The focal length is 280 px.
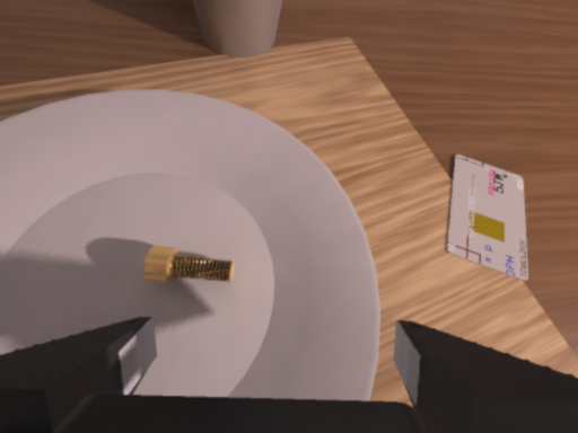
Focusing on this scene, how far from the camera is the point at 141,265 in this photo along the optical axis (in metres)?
0.150

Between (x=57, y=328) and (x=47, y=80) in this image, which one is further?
(x=47, y=80)

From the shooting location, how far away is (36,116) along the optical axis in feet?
0.532

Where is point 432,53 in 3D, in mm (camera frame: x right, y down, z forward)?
(140, -159, 271)

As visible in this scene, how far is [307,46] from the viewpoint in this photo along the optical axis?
25.2 cm

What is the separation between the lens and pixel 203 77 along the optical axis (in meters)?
0.220

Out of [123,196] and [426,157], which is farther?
[426,157]

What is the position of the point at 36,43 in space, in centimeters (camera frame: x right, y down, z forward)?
(-19.6, -13.4, 21.6)

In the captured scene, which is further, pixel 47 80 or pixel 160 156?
pixel 47 80

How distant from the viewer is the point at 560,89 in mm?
271

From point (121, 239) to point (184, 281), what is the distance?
0.043 metres

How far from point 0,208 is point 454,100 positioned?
330mm

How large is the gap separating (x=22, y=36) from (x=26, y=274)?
20.0 centimetres

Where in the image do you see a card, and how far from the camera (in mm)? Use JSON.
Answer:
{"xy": [488, 218], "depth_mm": 194}

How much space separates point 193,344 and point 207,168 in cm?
10.2

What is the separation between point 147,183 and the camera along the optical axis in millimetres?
171

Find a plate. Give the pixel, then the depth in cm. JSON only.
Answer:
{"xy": [195, 201], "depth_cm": 17.0}

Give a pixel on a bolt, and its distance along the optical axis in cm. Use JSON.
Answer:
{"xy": [175, 265], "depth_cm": 13.8}

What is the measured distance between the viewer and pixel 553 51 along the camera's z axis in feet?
0.982

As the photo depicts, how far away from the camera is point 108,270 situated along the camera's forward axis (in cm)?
14.7
